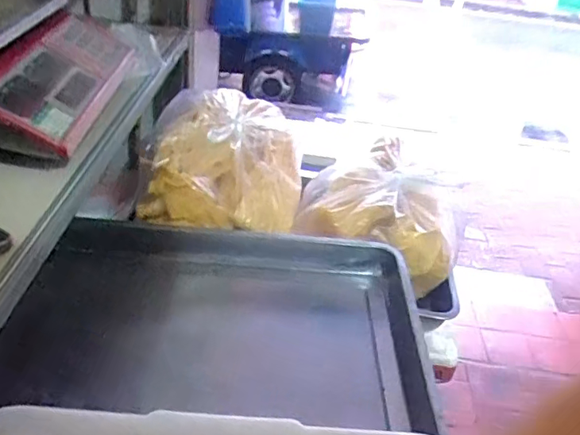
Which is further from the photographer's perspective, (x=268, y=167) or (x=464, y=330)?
(x=464, y=330)

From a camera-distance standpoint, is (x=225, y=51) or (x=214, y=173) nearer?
(x=214, y=173)

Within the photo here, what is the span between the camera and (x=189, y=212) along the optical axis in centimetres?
82.0

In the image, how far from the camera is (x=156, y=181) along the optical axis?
0.82m

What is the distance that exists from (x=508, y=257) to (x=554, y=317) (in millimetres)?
603

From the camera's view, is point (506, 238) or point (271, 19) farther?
point (506, 238)

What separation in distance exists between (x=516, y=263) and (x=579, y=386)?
7.609 ft

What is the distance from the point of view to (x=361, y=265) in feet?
2.70

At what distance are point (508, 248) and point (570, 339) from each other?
0.81 meters

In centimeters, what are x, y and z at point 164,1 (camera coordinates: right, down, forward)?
(-23.1, -39.8, 96.8)

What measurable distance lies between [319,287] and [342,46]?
7.310ft

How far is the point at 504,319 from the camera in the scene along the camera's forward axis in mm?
1774

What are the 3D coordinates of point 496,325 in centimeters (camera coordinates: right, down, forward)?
(68.6, 35.7, 173.7)

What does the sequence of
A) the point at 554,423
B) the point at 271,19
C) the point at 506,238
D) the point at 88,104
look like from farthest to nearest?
the point at 506,238 → the point at 271,19 → the point at 88,104 → the point at 554,423

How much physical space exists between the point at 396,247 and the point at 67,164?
519mm

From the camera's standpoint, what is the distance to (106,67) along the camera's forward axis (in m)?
0.66

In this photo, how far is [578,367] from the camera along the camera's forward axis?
5.335 ft

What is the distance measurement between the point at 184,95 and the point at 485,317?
4.393 feet

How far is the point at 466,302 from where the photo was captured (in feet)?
6.02

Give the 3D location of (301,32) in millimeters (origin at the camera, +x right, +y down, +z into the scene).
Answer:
(58, -928, 2633)

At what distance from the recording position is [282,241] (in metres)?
0.81

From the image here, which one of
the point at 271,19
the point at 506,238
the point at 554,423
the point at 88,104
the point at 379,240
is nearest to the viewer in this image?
the point at 554,423

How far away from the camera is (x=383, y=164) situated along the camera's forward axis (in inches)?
39.23
